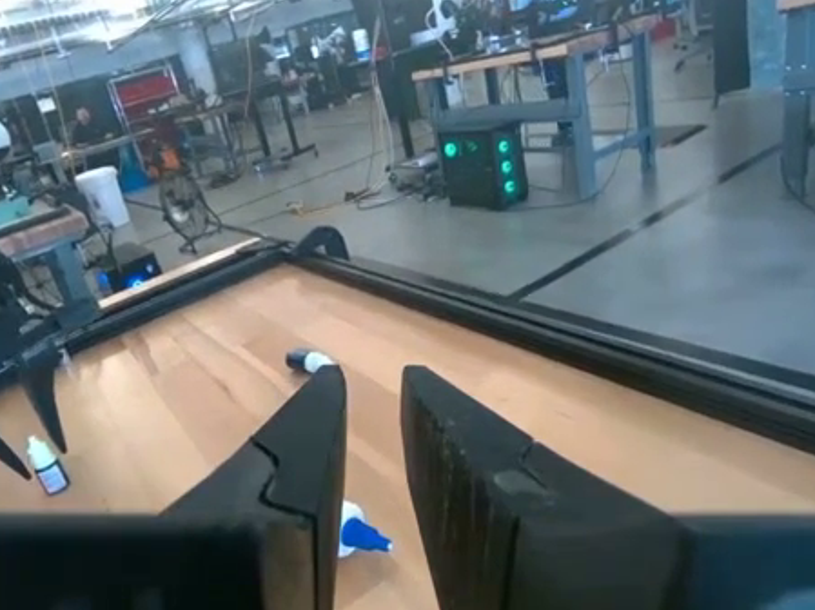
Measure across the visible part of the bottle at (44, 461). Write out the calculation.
Actual span ≈ 4.9 cm
Endpoints: (31, 435), (59, 490)
Span in pixels = sqrt((59 - 31)^2 + (490 - 435)^2) = 62 px
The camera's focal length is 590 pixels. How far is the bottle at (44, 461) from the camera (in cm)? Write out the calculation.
Distance from the camera = focal length * actual span / span in pixels = 590 * 4.9 / 62 = 46.6 cm
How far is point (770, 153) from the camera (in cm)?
309.9
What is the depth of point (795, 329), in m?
1.739
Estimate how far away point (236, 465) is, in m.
0.071
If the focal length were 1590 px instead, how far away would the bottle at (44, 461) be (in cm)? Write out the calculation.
Distance from the camera = focal length * actual span / span in pixels = 1590 * 4.9 / 62 = 125.7 cm
